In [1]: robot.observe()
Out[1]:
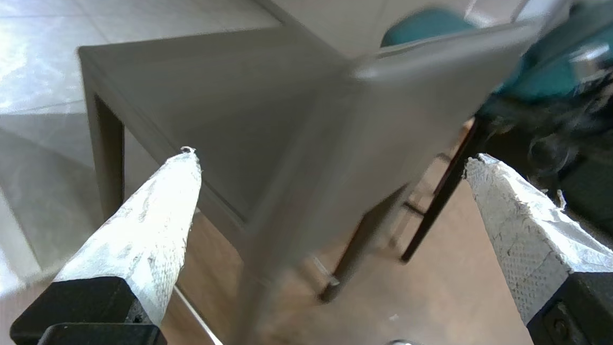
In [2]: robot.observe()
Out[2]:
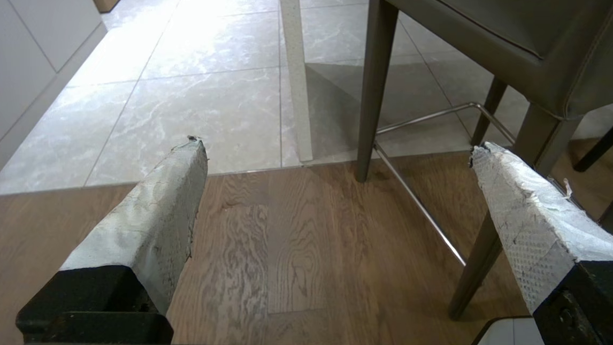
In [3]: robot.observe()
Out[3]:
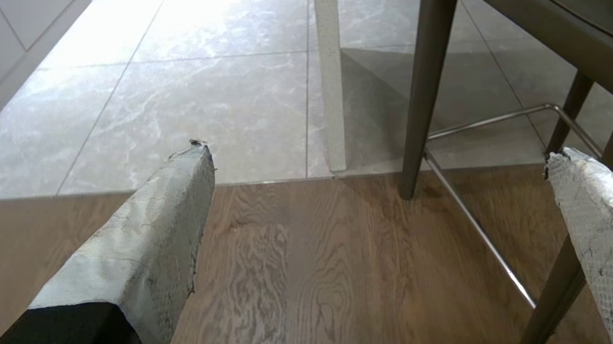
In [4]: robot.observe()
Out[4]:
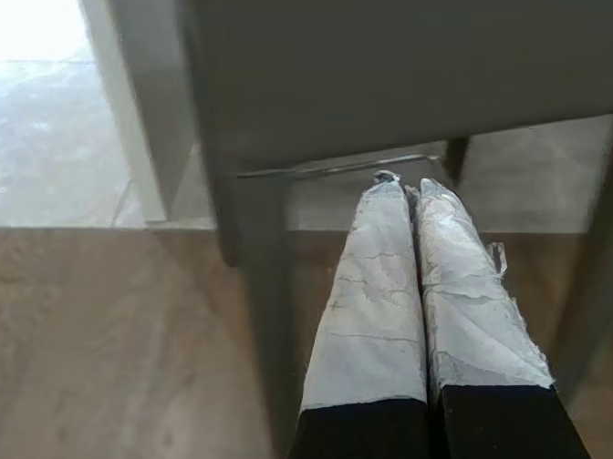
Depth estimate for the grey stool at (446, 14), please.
Roughly 12.6 in from the viewpoint.
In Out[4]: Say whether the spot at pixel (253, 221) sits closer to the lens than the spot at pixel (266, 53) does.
No.
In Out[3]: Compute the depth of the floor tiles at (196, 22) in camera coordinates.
The depth is 66.2 in.
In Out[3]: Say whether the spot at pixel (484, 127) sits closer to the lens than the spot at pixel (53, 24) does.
Yes.
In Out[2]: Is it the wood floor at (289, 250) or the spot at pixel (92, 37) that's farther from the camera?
It would be the spot at pixel (92, 37).
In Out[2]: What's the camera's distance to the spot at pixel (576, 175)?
Its depth is about 37.7 in.
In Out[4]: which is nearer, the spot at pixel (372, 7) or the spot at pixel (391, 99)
The spot at pixel (372, 7), I think.
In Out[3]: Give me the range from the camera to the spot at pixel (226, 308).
It's 32.9 in away.
